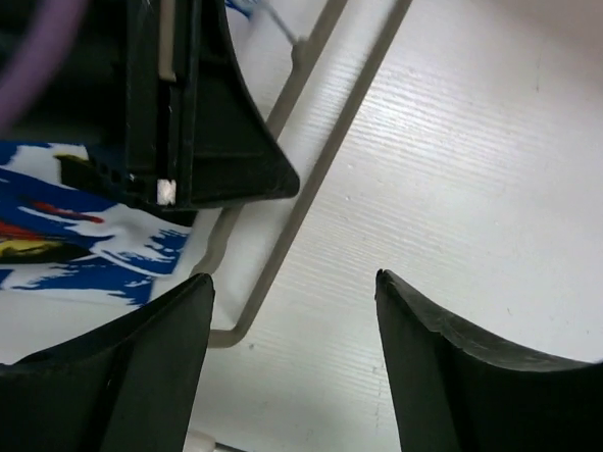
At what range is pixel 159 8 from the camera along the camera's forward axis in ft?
0.454

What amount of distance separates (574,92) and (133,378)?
0.330m

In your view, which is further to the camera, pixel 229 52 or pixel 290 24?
pixel 290 24

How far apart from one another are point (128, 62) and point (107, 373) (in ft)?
0.349

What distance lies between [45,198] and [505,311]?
1.053 ft

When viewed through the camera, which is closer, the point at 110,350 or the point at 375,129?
the point at 110,350

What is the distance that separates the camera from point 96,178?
262 millimetres

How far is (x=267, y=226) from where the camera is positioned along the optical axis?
0.282m

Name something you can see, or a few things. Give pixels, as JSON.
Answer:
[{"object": "hanger", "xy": [327, 153]}]

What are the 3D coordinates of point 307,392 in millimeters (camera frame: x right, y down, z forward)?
(4, 119, 286)

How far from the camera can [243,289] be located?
0.929 ft

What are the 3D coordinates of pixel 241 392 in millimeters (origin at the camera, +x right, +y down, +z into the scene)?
(-43, 118, 286)

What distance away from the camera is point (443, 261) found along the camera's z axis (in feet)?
0.934

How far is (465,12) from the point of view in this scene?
0.916 ft

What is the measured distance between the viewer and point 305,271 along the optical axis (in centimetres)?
28.3

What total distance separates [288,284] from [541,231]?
18.5 centimetres

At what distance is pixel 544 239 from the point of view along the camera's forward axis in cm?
28.5

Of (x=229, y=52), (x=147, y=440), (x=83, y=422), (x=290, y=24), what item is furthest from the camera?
(x=290, y=24)
